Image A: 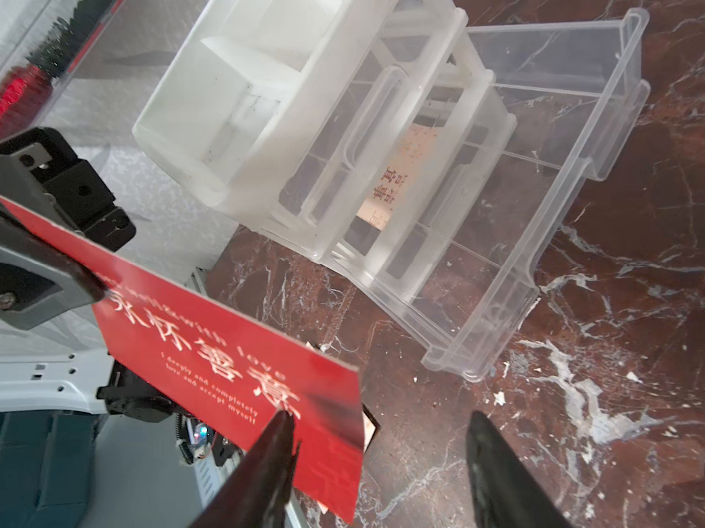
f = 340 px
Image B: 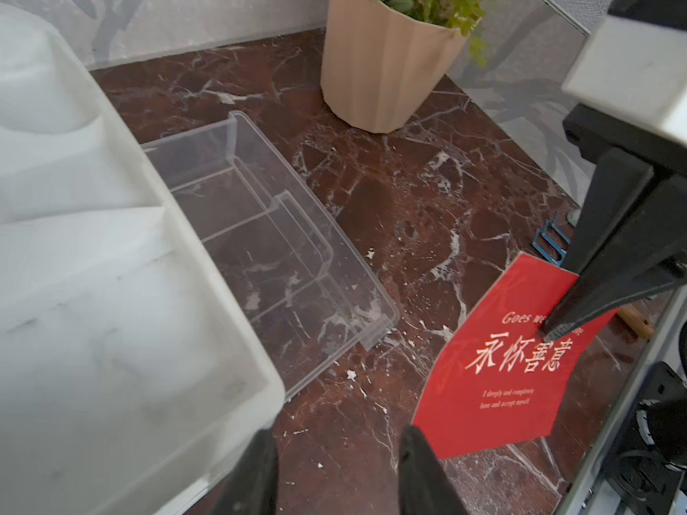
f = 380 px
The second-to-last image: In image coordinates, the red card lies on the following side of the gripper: left.
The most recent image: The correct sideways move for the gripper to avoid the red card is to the left.
